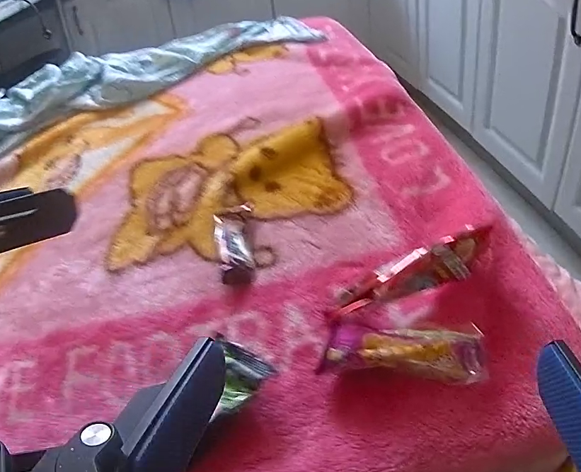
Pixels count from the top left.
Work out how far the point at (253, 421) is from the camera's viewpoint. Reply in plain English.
Somewhere near 21.2 centimetres.
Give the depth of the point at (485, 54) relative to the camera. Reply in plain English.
100.6 centimetres.
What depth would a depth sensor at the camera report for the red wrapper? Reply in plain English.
That's 23.2 centimetres.
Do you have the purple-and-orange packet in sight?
yes
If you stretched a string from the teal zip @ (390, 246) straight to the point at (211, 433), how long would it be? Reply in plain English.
The camera can't see the teal zip from here.
